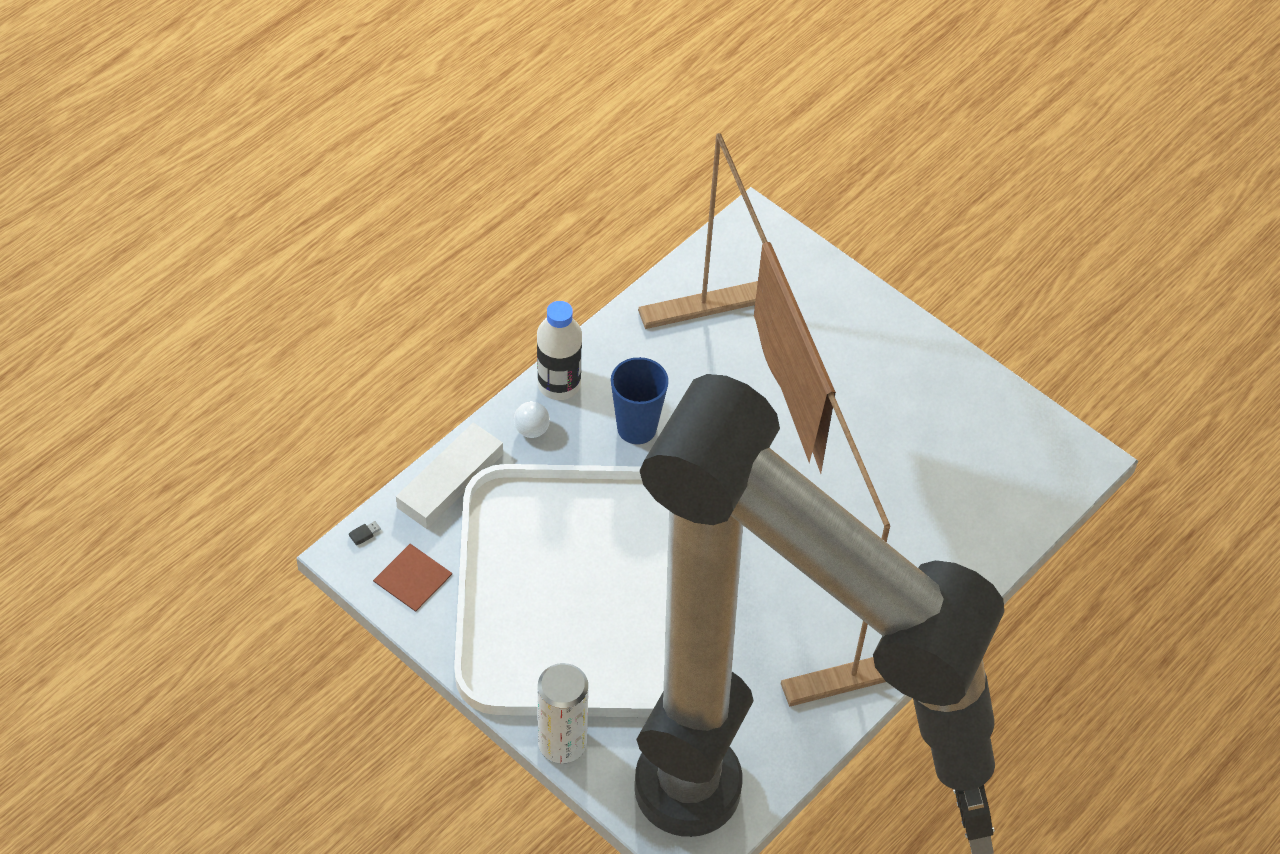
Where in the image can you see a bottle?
(559, 353)

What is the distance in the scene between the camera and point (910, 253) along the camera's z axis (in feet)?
12.411

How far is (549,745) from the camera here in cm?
241.2

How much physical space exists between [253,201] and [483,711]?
157.1cm

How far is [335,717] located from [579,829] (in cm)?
39.1

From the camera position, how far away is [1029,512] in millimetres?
2652

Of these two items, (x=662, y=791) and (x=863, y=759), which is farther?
(x=863, y=759)

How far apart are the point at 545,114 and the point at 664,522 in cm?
148.1

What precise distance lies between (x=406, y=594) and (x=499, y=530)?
135mm

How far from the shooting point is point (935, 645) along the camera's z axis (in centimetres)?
194.3

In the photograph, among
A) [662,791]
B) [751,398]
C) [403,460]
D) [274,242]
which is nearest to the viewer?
[751,398]

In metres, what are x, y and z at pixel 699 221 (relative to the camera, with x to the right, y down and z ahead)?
(0.100, -0.346, 3.808)

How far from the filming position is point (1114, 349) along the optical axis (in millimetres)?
3680

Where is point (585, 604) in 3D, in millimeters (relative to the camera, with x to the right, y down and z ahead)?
(-62, 201, 2556)

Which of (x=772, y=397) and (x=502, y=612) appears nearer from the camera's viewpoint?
(x=502, y=612)

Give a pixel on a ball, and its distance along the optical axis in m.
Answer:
(531,419), 2.657 m

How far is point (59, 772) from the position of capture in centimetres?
318.1

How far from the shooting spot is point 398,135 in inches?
153.44

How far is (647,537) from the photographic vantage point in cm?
261.0
